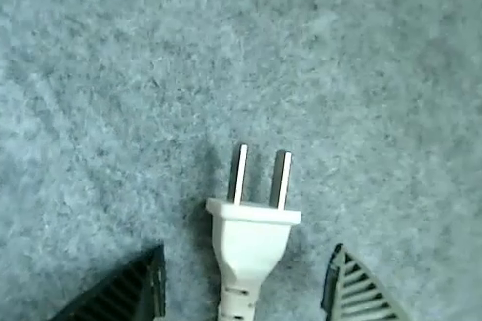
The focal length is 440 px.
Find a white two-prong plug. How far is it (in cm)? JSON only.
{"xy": [251, 231], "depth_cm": 11.5}
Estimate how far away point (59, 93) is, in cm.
11.5
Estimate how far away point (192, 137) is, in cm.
12.4
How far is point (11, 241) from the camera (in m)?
0.113
